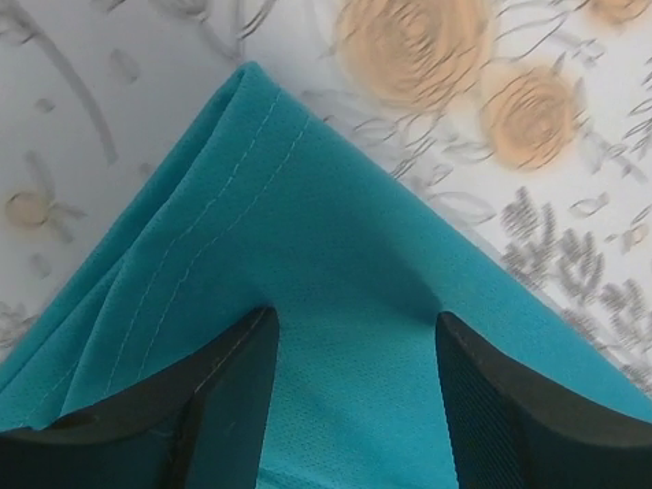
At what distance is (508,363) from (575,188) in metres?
0.08

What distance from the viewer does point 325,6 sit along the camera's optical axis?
0.409ft

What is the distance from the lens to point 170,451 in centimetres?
7.0

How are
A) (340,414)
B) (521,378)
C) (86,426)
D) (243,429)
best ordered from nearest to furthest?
(86,426) < (521,378) < (243,429) < (340,414)

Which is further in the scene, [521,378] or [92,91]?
[92,91]

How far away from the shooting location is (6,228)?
0.13 meters

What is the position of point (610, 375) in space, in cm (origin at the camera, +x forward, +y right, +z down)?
(18.4, 10.1, 4.7)

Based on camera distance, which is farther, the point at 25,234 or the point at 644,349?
the point at 644,349

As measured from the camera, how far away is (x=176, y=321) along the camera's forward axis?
0.483 ft

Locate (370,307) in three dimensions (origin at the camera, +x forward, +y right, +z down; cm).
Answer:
(15.6, 1.3, 1.8)

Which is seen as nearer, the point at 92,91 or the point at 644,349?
the point at 92,91

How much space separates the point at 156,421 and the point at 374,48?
98 millimetres

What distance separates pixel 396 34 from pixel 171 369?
0.09 metres

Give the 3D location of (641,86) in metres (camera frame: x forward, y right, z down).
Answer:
(0.145, 0.088, -0.044)

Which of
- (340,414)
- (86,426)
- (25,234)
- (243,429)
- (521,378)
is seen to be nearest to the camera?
(86,426)

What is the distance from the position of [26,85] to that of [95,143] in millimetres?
18

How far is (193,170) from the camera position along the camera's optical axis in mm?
134

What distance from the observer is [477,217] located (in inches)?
5.98

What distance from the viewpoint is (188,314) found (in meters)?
0.15

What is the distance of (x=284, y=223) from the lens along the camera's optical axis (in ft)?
0.46

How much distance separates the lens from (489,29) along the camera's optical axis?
13.3 centimetres

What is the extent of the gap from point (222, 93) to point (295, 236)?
40 millimetres

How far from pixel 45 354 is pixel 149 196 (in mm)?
52
